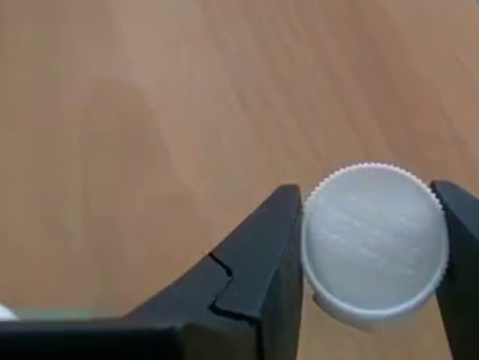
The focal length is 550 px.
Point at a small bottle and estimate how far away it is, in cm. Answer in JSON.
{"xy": [373, 239], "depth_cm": 9.2}
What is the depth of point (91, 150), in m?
0.161
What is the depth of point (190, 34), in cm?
17.6
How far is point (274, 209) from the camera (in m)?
0.091
